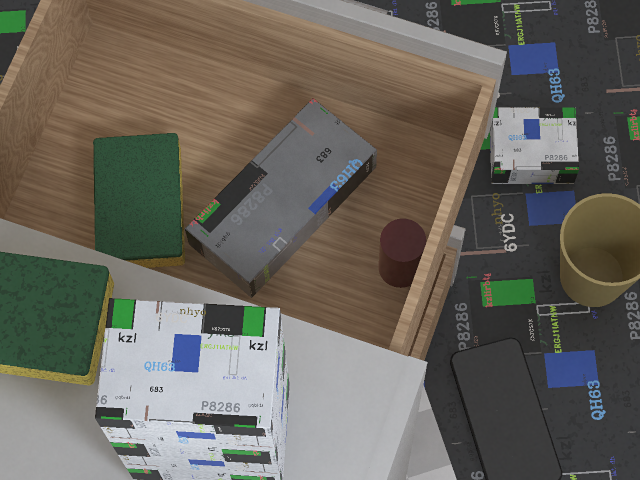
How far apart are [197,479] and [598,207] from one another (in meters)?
0.606

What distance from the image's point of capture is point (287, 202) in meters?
1.171

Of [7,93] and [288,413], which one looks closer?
[288,413]

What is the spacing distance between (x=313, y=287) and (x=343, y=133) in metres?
0.120

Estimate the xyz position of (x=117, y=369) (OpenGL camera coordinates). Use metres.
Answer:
(-0.109, -0.070, -0.842)

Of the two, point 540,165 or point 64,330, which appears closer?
point 64,330

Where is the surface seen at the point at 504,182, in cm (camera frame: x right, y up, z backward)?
(18.3, 5.7, -154.1)

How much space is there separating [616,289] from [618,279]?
0.299ft

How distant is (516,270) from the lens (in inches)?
59.63

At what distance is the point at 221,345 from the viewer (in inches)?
33.31

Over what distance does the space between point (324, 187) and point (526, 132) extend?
40.7cm

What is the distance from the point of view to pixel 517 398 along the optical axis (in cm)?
146.2

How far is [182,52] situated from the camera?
1257 millimetres

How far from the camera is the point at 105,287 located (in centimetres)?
100.7

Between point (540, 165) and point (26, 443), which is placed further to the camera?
point (540, 165)

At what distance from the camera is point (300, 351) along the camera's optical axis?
1020 mm

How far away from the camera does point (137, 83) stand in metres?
1.248
